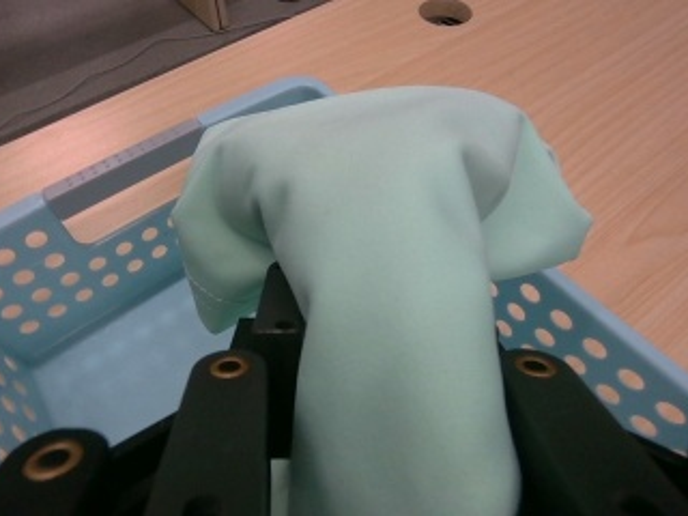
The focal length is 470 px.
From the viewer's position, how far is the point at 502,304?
0.684 ft

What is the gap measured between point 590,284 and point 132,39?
5.889 ft

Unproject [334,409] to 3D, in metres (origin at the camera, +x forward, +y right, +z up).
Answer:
(0.071, -0.002, -0.023)

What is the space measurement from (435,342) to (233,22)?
6.050 ft

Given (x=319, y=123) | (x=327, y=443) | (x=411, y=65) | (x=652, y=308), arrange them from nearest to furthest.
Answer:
(x=327, y=443), (x=319, y=123), (x=652, y=308), (x=411, y=65)

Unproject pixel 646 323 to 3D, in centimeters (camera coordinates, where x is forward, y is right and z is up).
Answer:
(26.2, 16.4, -3.6)

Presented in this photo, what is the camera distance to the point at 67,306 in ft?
0.766

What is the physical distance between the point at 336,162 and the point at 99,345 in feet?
0.707

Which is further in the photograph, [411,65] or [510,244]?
[411,65]

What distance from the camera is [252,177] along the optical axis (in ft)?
0.310

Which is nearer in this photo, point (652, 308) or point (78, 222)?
point (652, 308)

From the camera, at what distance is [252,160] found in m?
0.095

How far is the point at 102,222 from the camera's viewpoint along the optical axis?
292 millimetres

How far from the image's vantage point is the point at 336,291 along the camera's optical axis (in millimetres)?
75

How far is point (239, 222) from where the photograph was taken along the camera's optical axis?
0.359 feet

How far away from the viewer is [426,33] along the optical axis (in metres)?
0.416

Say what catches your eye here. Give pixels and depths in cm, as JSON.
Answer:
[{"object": "cloth", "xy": [390, 267], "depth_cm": 7.3}, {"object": "grey handle strip", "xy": [125, 170], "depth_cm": 21.1}]

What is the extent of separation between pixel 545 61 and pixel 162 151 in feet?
1.084
